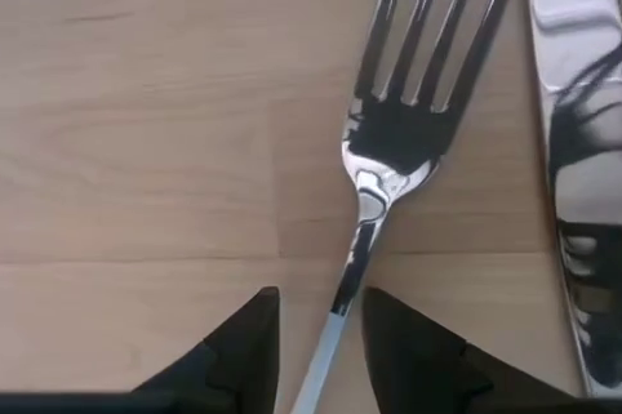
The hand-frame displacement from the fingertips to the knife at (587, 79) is 5.0 cm to the right, 5.5 cm up and 0.8 cm back.
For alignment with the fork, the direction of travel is right.
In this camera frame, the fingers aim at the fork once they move up.
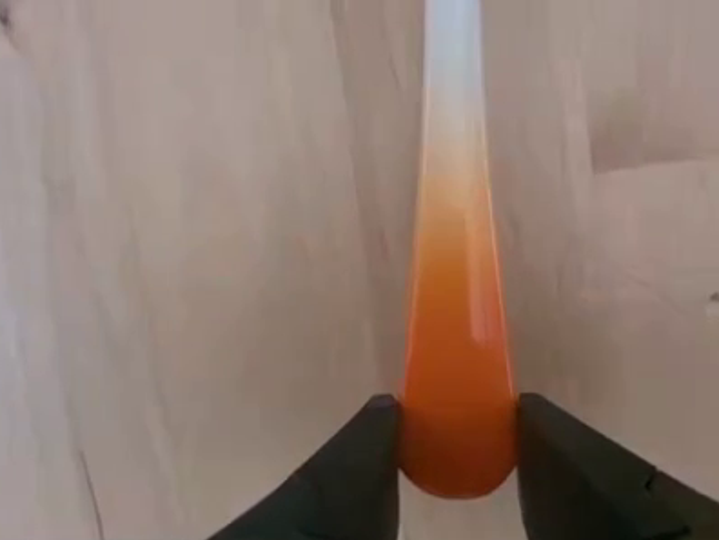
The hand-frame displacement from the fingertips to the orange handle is 0.0 cm to the right, 0.9 cm up and 0.3 cm back.
